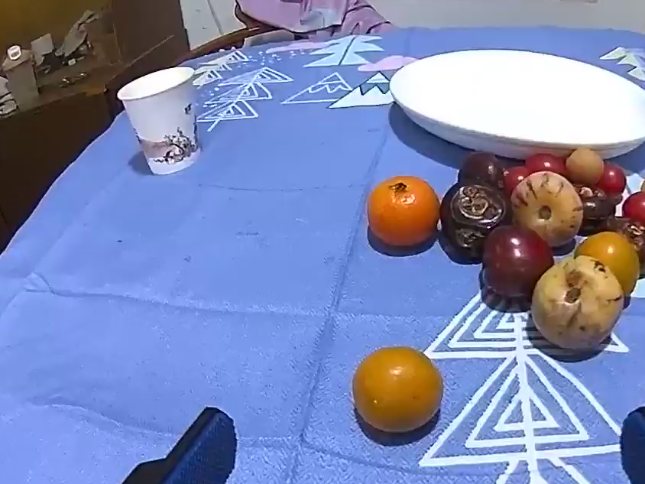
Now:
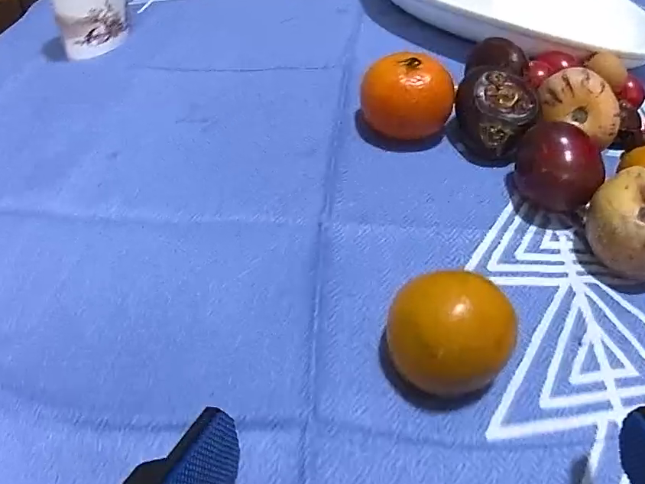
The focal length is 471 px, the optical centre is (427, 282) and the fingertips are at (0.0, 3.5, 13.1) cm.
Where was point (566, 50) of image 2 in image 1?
[549, 152]
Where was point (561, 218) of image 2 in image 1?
[521, 302]
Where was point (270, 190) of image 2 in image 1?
[298, 288]
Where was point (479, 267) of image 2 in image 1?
[442, 345]
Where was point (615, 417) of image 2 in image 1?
[527, 457]
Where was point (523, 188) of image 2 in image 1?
[486, 281]
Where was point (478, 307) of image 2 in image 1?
[408, 371]
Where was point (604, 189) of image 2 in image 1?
[542, 277]
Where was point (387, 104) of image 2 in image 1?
[382, 220]
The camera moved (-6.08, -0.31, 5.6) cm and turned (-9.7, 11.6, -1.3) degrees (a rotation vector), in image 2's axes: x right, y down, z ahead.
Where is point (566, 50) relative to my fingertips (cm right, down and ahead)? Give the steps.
Match in image 1: (549, 152)
Lens distortion: too large to triangulate
Depth ~ 25.7 cm
Right of the camera ~ 8.6 cm
Down from the camera ~ -14.3 cm
From the fingertips = (right, down, depth) - fingertips = (8.6, -14.3, 25.7) - (0.0, 3.5, 13.1) = (8.6, -17.8, 12.6) cm
If I closed now, would that point be between the fingertips? no
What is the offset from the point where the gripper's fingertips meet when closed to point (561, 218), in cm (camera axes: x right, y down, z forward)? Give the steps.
Match in image 1: (521, 302)
Lens distortion: small
Corrected for the turn = (521, 302) rotated by (9.7, -11.6, 1.3) degrees = (425, 223)
Shift in x = 425 - 561 = -136 px
Pixels from centre = 425 - 427 = -2 px
Depth = (focal length * move right - pixels from centre * move ahead) / shift = (471 * (-6.08) - (-2) * 5.6) / (-136) = (-2863.68 - (-11.2)) / (-136) = -2852.48 / (-136) = 21.0 cm
Right of the camera ~ 6.2 cm
Down from the camera ~ -3.0 cm
From the fingertips = (right, down, depth) - fingertips = (6.2, -3.0, 21.0) - (0.0, 3.5, 13.1) = (6.2, -6.5, 7.9) cm
If I closed now, would that point be between the fingertips? no
